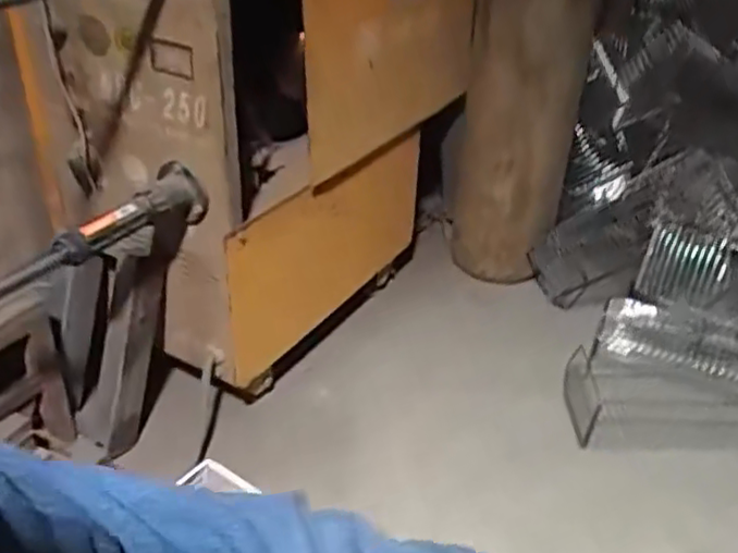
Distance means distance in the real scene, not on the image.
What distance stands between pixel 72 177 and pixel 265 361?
39.2 centimetres

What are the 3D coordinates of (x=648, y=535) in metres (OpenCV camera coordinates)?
(0.401, 0.371, 1.039)

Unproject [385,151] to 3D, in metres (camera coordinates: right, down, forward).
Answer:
(0.029, -0.214, 1.240)

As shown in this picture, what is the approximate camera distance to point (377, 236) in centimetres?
126.8

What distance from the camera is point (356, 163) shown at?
113.5cm

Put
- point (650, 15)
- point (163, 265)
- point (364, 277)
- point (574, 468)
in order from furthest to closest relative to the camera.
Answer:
point (650, 15) > point (364, 277) > point (574, 468) > point (163, 265)

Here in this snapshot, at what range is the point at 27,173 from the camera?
3.488ft

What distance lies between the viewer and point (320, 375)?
131.2 cm

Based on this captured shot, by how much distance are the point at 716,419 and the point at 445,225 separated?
0.746 meters

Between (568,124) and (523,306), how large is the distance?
0.368 meters

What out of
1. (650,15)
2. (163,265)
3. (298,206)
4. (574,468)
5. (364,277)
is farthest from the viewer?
(650,15)

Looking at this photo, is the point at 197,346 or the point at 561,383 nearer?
the point at 197,346

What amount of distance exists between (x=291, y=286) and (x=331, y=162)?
19.9 cm

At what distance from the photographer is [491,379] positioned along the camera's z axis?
1.292 meters

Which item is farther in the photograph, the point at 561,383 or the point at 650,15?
the point at 650,15

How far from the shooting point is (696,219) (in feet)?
4.214

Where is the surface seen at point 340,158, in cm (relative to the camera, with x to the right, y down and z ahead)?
(-4.3, -17.7, 108.4)

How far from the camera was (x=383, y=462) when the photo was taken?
123.3 centimetres

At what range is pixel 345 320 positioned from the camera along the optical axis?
1424 millimetres

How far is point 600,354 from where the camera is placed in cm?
125.8

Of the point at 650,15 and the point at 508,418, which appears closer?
the point at 508,418

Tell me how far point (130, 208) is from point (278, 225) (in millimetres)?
229

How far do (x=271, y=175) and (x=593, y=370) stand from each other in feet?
2.123
